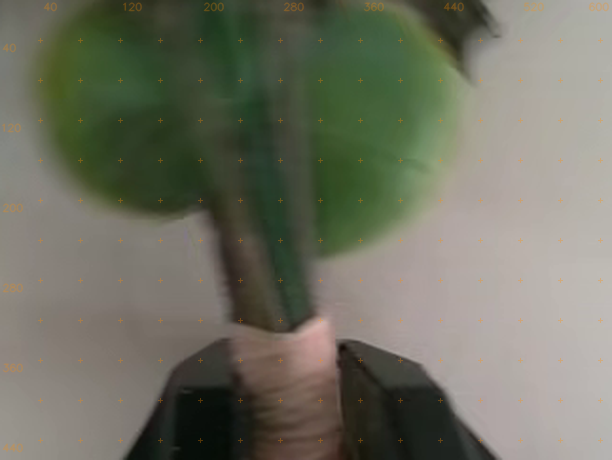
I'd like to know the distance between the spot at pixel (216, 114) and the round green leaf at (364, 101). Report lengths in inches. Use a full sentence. The real-world distance between the spot at pixel (216, 114) and the round green leaf at (364, 101) is approximately 0.7 inches.
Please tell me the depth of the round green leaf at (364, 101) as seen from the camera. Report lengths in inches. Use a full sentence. In this image, the depth of the round green leaf at (364, 101) is roughly 3.4 inches.
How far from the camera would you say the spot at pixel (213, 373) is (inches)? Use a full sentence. Seen from the camera, the spot at pixel (213, 373) lies at a depth of 3.3 inches.
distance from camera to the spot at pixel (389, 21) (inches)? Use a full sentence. From where the picture was taken, the spot at pixel (389, 21) is about 3.6 inches away.
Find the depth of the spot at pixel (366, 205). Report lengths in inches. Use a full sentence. The image puts the spot at pixel (366, 205) at a depth of 3.5 inches.
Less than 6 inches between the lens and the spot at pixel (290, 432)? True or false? true
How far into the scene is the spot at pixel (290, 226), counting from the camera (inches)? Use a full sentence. The range from the camera to the spot at pixel (290, 226) is 3.3 inches.
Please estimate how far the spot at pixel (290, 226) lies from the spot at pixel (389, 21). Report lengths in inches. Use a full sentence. Measured point to point, the spot at pixel (290, 226) and the spot at pixel (389, 21) are 1.1 inches apart.
